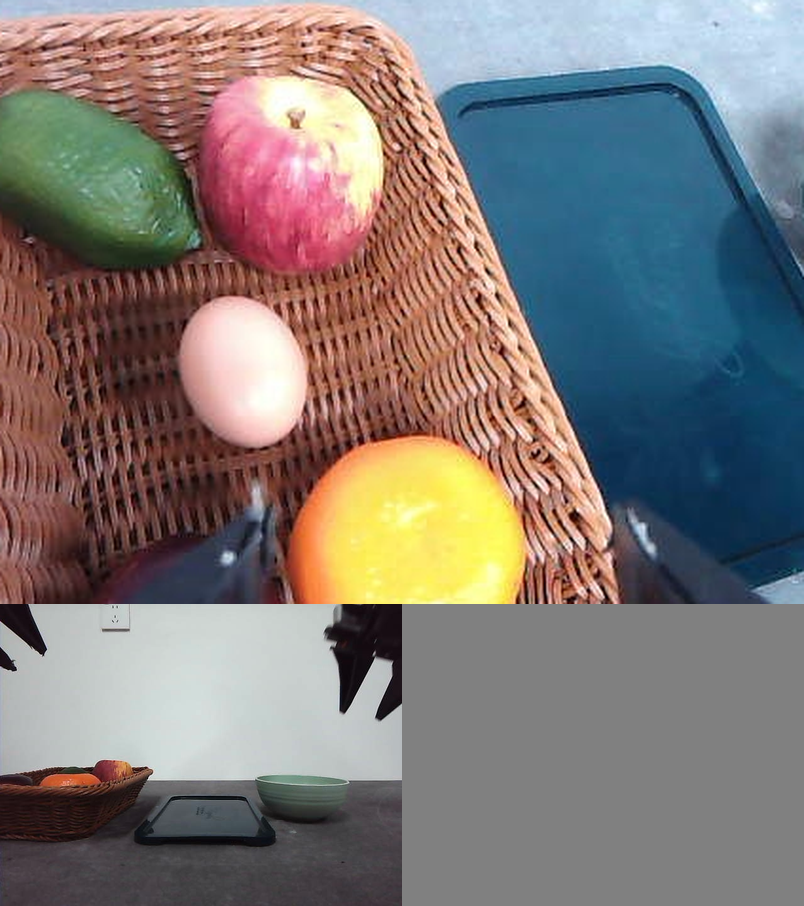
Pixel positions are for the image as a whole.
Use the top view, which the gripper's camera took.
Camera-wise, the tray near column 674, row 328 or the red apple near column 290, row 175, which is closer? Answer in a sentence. Depth-wise, of the tray near column 674, row 328 and the red apple near column 290, row 175, the nearer is the red apple.
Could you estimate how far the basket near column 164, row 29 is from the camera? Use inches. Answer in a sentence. Along the camera's viewing axis, the basket near column 164, row 29 is 13.8 inches out.
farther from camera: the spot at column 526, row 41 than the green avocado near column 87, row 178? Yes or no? Yes
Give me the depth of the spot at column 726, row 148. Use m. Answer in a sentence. Along the camera's viewing axis, the spot at column 726, row 148 is 0.466 meters out.
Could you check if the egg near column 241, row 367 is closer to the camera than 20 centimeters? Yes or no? No
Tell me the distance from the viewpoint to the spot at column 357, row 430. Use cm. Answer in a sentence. Measured from the camera, the spot at column 357, row 430 is 34.6 centimeters away.
